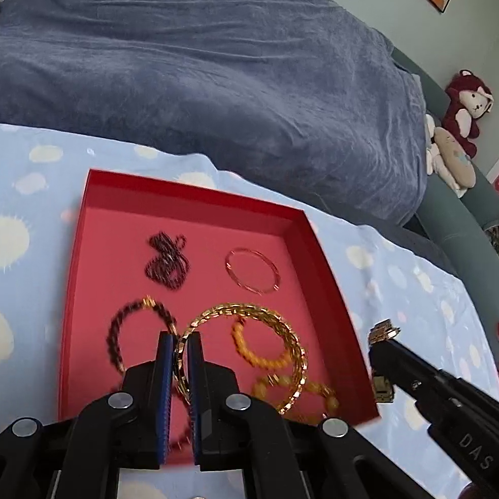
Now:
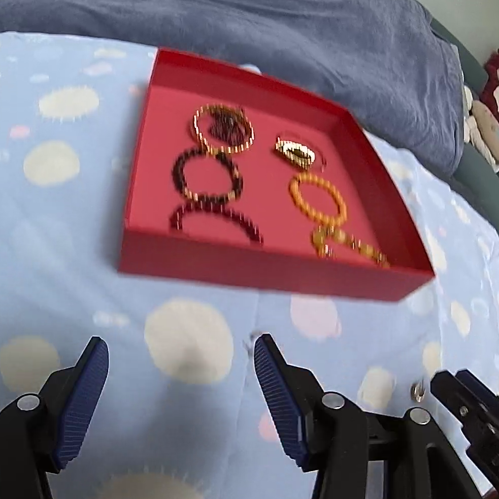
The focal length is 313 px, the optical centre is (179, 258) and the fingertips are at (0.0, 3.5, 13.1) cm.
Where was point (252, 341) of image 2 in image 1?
out of view
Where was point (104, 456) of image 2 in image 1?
out of view
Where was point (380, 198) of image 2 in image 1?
[332, 323]
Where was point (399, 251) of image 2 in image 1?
[346, 387]
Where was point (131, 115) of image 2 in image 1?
[63, 258]
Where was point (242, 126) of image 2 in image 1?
[182, 261]
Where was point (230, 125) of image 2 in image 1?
[168, 263]
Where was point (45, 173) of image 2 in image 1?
out of view
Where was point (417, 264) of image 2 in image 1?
[363, 404]
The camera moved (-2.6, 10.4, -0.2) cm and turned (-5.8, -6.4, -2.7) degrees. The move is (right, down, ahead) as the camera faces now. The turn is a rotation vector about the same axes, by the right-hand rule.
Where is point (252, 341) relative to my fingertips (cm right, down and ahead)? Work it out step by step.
In image 1: out of view, so can't triangulate
Depth by eye ≈ 18.3 cm
Right of the camera ≈ 4.5 cm
Down from the camera ≈ 5.0 cm
Offset = (right, down, depth) - fingertips = (4.5, 5.0, 18.3) - (0.0, 3.5, 13.1) = (4.5, 1.5, 5.2) cm
If I closed now, would that point be between the fingertips? no
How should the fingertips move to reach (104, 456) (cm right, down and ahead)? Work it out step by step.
In image 1: out of view, so can't triangulate
Depth by eye ≈ 12.9 cm
Right of the camera ≈ -3.7 cm
Down from the camera ≈ 9.8 cm
Offset = (right, down, depth) - fingertips = (-3.7, 9.8, 12.9) - (0.0, 3.5, 13.1) = (-3.7, 6.3, -0.2) cm
If I closed now, would that point be between the fingertips? no
